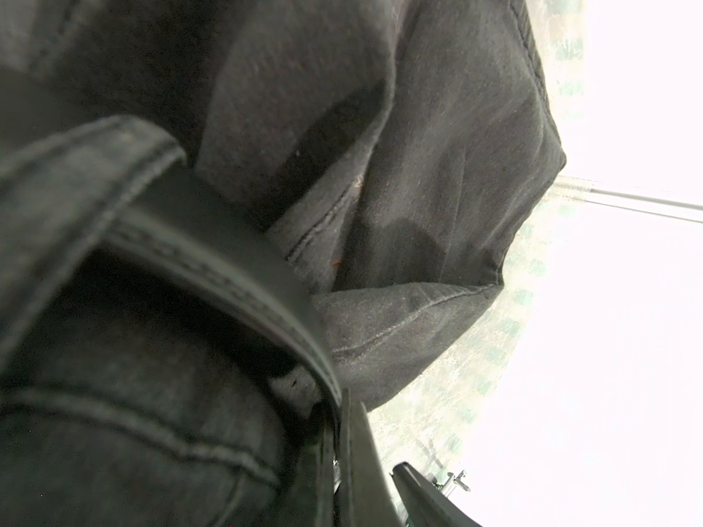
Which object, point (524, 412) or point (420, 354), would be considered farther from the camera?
point (524, 412)

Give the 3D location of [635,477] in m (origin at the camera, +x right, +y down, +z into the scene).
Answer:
(0.401, 0.285, 0.452)

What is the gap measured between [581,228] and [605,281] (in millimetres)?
99

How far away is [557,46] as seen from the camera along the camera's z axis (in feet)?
0.831

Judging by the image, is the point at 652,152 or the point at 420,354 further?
the point at 652,152

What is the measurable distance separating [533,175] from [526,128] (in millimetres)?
49

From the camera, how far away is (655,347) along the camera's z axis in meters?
0.478

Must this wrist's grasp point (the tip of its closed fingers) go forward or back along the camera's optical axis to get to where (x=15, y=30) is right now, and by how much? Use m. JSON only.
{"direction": "back", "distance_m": 0.037}

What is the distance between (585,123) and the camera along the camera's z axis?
15.00 inches

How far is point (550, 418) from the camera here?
52.4cm

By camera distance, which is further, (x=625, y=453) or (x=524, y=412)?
(x=524, y=412)

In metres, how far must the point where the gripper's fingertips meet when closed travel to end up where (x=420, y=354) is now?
0.095

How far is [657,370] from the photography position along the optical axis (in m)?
0.471

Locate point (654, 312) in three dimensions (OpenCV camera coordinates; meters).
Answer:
(0.465, 0.071, 0.490)

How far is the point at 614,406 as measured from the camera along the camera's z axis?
0.485 m

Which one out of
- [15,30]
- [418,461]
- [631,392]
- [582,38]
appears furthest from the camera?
[631,392]

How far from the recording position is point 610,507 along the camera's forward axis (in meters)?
0.457

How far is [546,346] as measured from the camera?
557 mm

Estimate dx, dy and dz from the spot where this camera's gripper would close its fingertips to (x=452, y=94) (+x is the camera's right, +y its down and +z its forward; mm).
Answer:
(52, -121, 40)

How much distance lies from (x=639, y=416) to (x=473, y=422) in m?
0.231

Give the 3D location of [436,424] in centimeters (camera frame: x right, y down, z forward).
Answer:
(10.0, 18.0, 36.3)

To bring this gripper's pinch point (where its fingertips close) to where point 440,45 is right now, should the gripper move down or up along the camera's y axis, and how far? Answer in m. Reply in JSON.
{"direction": "up", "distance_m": 0.132}

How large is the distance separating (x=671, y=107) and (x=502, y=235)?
30.9 cm

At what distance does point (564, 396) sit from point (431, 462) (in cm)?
28.0

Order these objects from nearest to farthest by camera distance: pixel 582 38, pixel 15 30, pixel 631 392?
pixel 15 30 → pixel 582 38 → pixel 631 392

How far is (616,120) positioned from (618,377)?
0.358m

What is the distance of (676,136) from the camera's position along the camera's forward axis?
401mm
